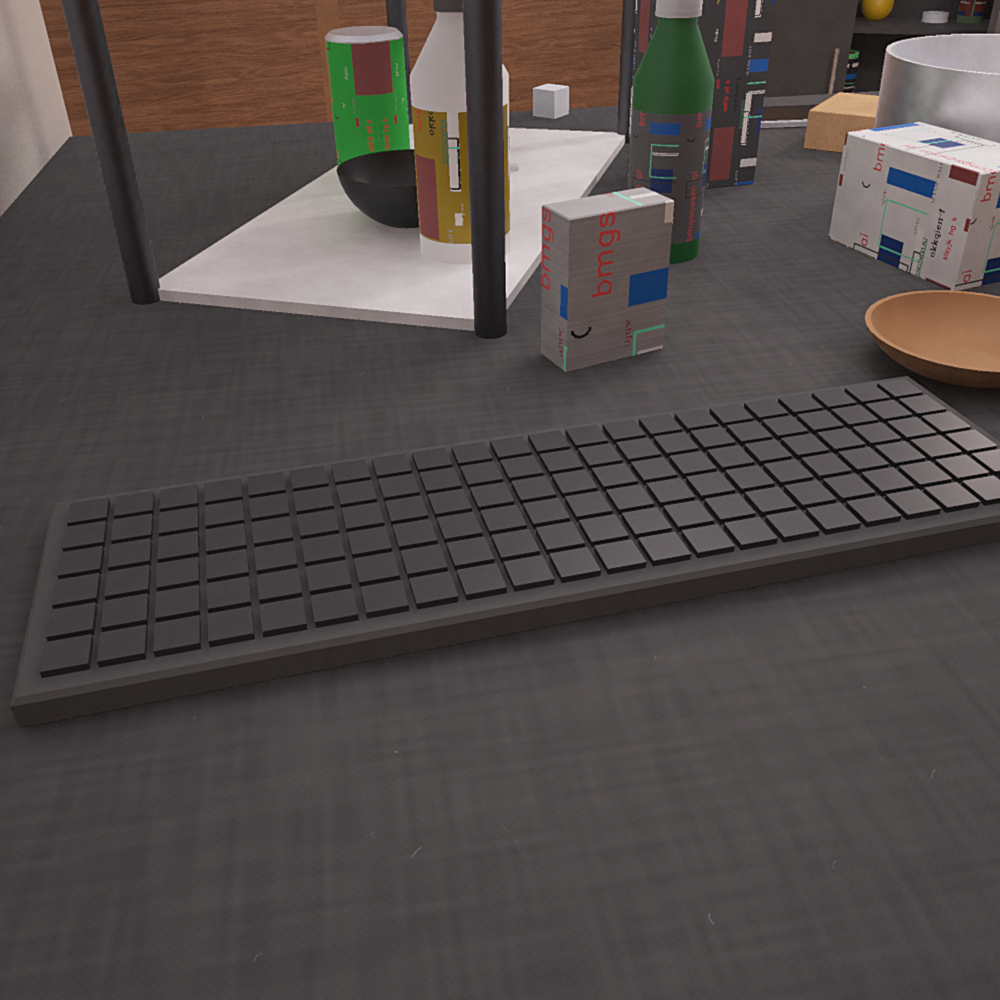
Question: How much jaw opening does the box at (604, 277) require?
A: 132 millimetres
B: 236 millimetres
C: 74 millimetres
D: 423 millimetres
Answer: C

